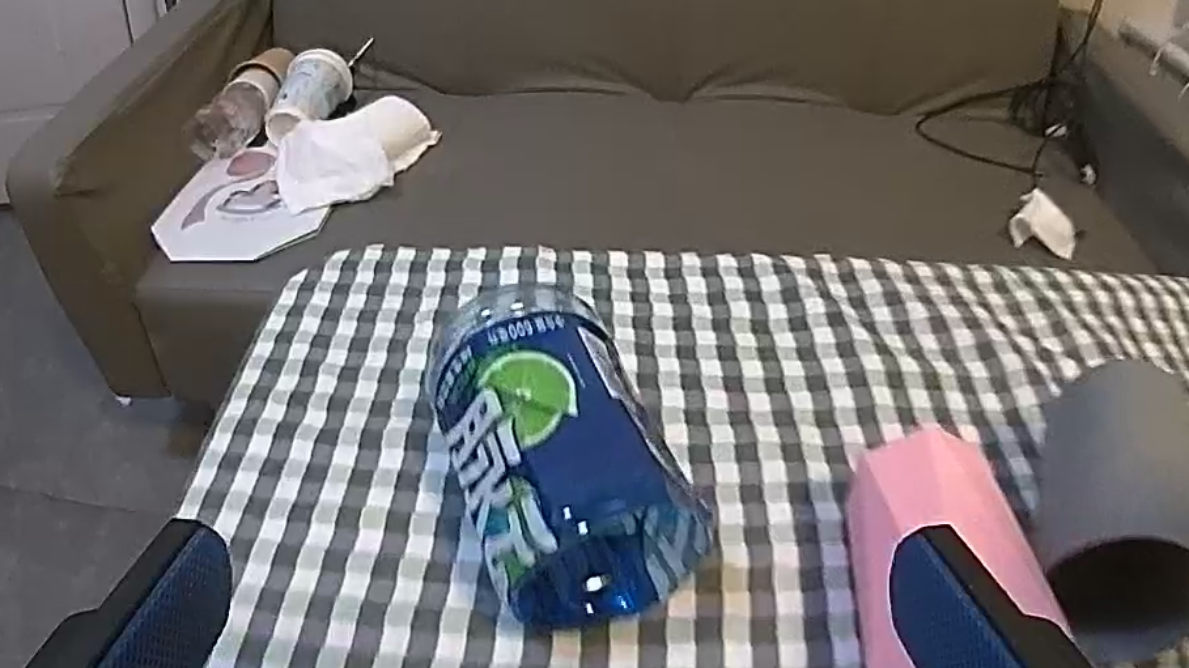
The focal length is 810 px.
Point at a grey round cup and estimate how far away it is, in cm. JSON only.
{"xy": [1120, 505], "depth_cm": 20.6}
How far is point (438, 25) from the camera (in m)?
1.070
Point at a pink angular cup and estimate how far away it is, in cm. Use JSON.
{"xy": [929, 486], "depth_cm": 23.2}
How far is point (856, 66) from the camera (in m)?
1.050
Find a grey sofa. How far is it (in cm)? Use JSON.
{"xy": [655, 34], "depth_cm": 105.6}
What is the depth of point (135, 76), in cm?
82.6
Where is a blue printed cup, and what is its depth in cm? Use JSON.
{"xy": [564, 472], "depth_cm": 22.8}
